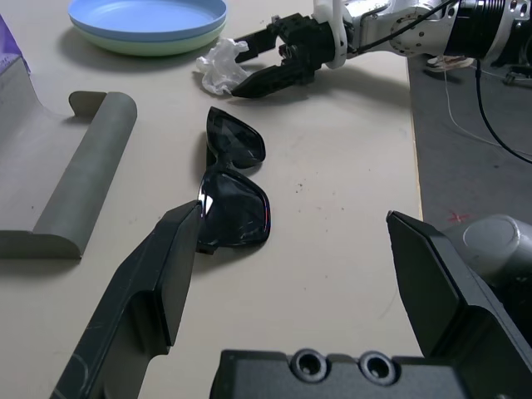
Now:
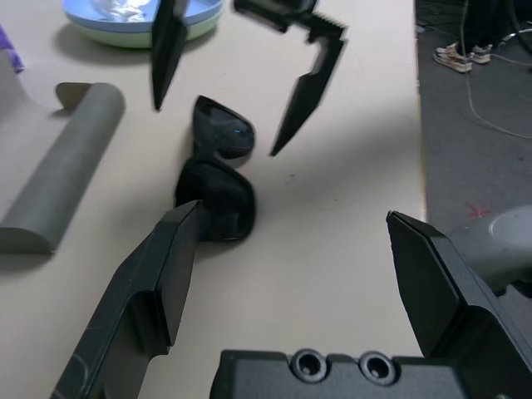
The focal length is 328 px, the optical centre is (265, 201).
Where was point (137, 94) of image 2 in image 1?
[147, 102]
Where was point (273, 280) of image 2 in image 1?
[290, 283]
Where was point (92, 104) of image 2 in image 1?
[109, 113]
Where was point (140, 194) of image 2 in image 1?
[158, 201]
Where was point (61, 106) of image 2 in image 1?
[73, 114]
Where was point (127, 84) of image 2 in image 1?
[136, 92]
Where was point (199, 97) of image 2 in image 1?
[211, 108]
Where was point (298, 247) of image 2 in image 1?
[309, 252]
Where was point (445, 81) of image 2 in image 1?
[426, 90]
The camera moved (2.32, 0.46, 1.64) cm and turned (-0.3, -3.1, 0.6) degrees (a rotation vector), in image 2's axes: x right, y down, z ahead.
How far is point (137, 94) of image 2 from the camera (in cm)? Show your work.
Match in image 1: (147, 102)
Lens distortion: small
Without the rotation = (147, 102) rotated by (0.3, 3.1, -0.6) degrees = (165, 103)
Parallax in x = 165 − 137 = 28 px
Pixels from centre = 165 − 265 = -100 px
Depth = (focal length × move right − pixels from centre × move ahead) ÷ parallax = (328 × 2.32 − (-100) × 1.64) ÷ 28 = (760.96 − (-164)) ÷ 28 = 924.96 ÷ 28 = 33.0 cm
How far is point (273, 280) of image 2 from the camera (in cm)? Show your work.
Match in image 1: (290, 283)
Lens distortion: small
Without the rotation = (290, 283) rotated by (0.3, 3.1, -0.6) degrees = (309, 281)
Parallax in x = 309 − 273 = 36 px
Pixels from centre = 309 − 265 = 44 px
Depth = (focal length × move right − pixels from centre × move ahead) ÷ parallax = (328 × 2.32 − 44 × 1.64) ÷ 36 = (760.96 − 72.16) ÷ 36 = 688.8 ÷ 36 = 19.1 cm
